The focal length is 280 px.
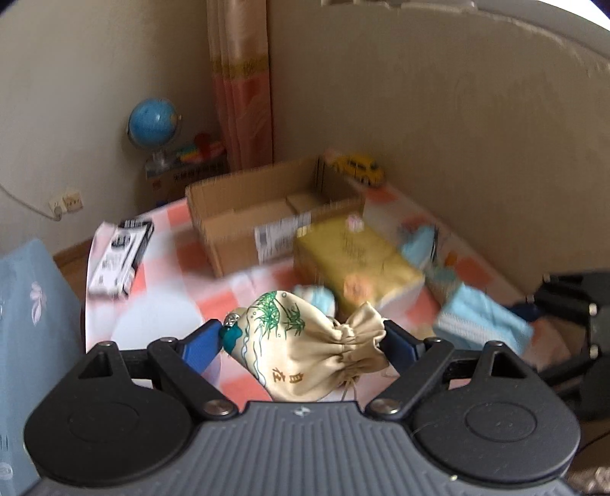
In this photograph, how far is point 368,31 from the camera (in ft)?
1.332

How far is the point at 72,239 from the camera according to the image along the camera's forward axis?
1072 millimetres

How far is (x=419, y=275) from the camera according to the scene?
0.291 m

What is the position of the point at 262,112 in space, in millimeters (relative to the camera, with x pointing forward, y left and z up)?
(857, 127, 480)

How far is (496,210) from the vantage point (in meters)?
0.349

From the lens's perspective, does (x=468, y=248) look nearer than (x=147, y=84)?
Yes

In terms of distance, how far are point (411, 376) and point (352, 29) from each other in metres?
0.617

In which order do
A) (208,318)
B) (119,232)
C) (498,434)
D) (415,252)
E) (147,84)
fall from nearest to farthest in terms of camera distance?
(498,434) → (208,318) → (415,252) → (119,232) → (147,84)

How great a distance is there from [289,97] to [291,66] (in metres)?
0.102

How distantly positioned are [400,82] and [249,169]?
0.649m

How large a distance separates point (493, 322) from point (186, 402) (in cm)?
21.4

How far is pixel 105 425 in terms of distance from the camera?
1.73 inches

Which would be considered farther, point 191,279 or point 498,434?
point 191,279

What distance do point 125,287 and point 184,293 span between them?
0.293 feet

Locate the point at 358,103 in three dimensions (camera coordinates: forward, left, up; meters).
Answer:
(0.529, -0.121, 0.322)

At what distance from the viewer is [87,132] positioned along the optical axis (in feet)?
2.795

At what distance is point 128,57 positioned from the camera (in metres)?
0.761

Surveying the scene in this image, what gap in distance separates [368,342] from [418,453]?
0.083m

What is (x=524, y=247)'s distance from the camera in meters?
0.321

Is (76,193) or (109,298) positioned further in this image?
(76,193)

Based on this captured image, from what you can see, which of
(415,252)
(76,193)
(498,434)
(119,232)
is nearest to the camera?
(498,434)

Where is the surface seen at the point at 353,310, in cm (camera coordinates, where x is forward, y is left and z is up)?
(26.4, -5.1, -5.2)

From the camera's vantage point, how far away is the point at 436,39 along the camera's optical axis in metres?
0.305
